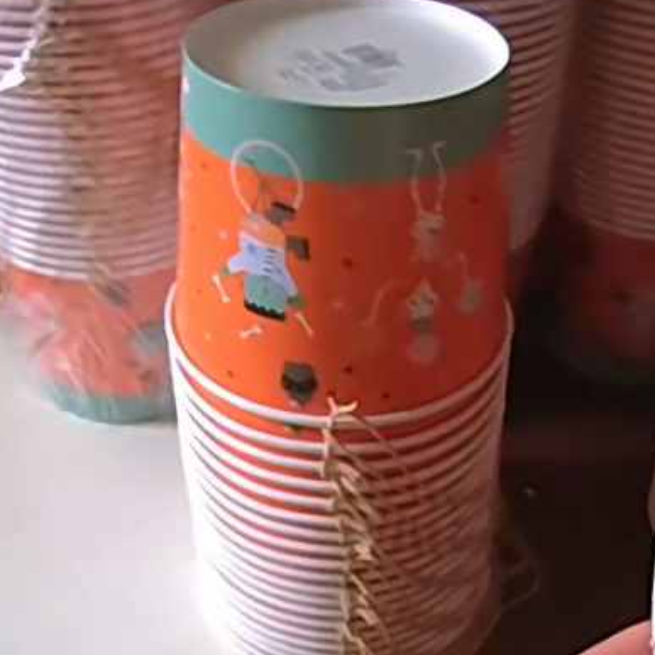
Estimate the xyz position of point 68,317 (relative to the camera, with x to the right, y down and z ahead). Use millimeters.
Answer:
(-164, -7, 605)

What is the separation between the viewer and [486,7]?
1.561 ft

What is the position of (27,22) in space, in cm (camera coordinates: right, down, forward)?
(-15.5, -15.8, 48.6)

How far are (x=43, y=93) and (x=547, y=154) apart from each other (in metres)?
0.296

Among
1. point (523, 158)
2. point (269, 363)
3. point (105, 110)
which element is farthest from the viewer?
point (523, 158)

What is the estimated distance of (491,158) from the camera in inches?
14.64

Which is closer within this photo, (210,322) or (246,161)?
(246,161)

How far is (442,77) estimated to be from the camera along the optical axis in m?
0.370

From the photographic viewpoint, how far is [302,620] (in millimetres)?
482

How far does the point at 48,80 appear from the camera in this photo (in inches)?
19.95

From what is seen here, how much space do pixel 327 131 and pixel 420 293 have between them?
0.257 feet

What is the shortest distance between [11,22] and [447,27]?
23.6 centimetres

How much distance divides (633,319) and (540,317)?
64mm

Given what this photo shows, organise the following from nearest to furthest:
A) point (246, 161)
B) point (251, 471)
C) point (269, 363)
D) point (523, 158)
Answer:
point (246, 161) < point (269, 363) < point (251, 471) < point (523, 158)

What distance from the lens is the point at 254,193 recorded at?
354 millimetres

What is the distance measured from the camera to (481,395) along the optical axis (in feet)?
1.428

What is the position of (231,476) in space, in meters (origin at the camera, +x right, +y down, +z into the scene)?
(-0.045, 0.070, 0.451)

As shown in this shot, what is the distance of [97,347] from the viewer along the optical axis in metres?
0.620

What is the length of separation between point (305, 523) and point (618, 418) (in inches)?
12.78

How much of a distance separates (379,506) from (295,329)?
94 mm

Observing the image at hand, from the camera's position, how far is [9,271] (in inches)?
23.87

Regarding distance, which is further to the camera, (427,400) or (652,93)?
(652,93)

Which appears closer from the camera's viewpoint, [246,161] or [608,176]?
[246,161]
